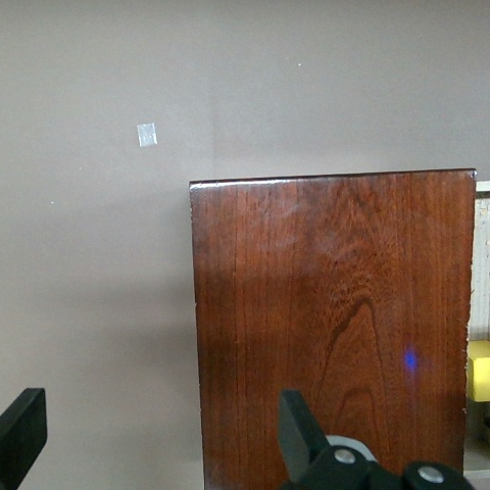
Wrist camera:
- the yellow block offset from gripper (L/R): right by 0.328 m
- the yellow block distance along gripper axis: 0.245 m
